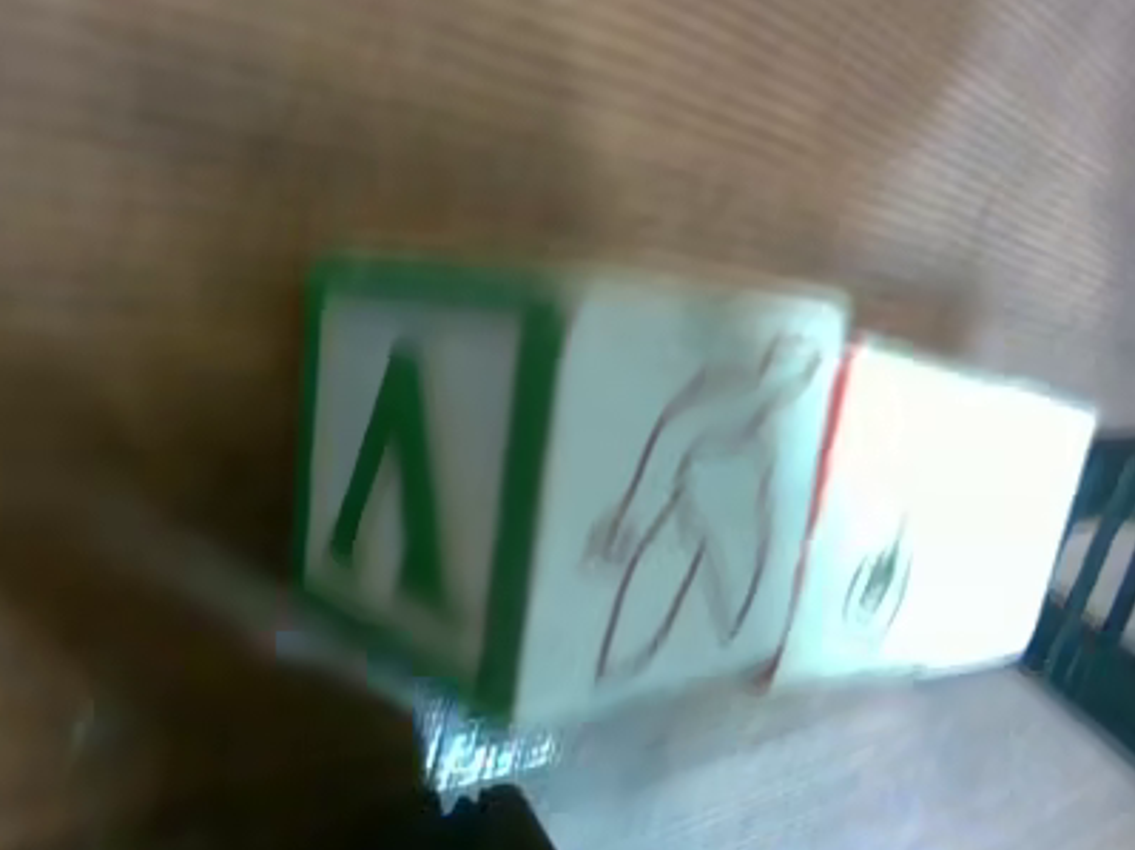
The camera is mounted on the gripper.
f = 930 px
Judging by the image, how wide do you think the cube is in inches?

1.1

